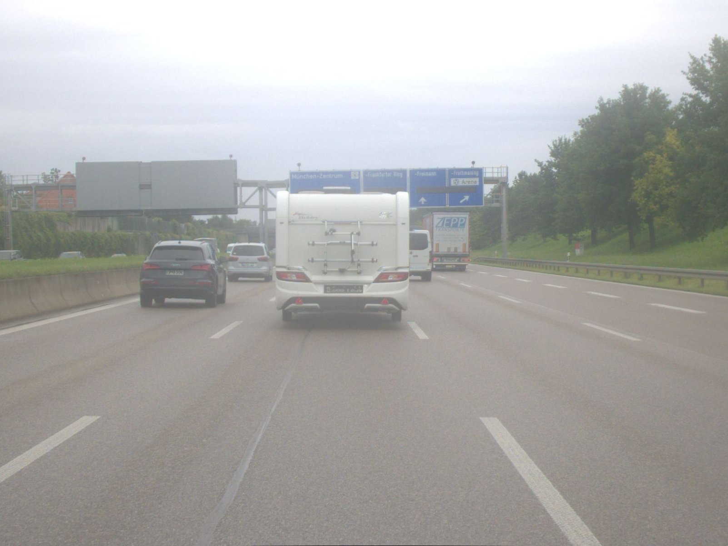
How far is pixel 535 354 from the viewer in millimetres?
22513

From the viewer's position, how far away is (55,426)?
1321 centimetres

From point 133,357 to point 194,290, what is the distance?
15.1m

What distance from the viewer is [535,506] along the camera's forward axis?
30.5ft

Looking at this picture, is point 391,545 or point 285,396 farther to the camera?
point 285,396

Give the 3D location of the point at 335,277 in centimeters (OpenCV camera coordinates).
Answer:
(-50, 8, 2714)

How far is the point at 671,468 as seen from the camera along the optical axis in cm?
1102

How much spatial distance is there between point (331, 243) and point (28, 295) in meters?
7.60

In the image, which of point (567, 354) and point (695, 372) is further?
point (567, 354)

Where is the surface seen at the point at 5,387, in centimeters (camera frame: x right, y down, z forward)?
(-380, 121, 1653)

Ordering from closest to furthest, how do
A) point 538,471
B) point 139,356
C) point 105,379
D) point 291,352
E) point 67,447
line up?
point 538,471 → point 67,447 → point 105,379 → point 139,356 → point 291,352

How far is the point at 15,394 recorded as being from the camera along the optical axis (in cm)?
1598

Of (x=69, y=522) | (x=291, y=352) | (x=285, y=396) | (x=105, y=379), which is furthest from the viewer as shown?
(x=291, y=352)

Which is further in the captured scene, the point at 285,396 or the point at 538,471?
the point at 285,396

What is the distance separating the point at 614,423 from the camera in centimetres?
1369

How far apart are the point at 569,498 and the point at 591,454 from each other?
2094 millimetres

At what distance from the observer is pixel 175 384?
17.2 meters

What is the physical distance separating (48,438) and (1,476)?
6.25 feet

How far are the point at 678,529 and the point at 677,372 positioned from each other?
10974 millimetres

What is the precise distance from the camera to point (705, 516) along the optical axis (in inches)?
349

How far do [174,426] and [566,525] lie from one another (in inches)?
212

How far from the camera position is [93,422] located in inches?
531

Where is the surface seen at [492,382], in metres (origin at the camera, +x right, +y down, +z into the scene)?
(1.46, 1.24, 17.69)
